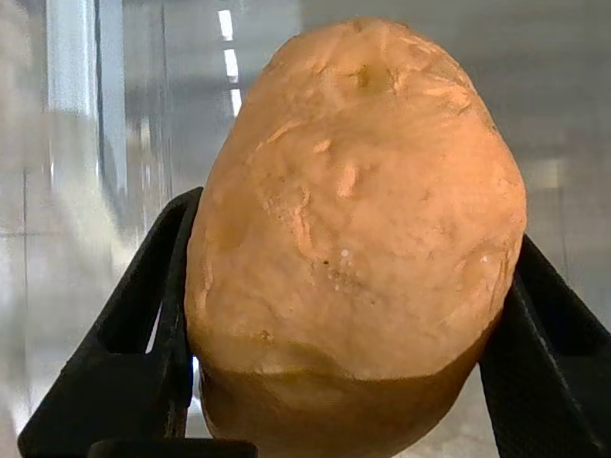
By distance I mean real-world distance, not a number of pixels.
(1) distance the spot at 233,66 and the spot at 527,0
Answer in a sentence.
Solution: My estimate is 204 mm.
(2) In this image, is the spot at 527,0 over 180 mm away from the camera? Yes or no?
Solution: Yes
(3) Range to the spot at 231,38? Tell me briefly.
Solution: Maybe 343 mm.
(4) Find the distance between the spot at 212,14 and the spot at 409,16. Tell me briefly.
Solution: Around 135 mm, point to point.
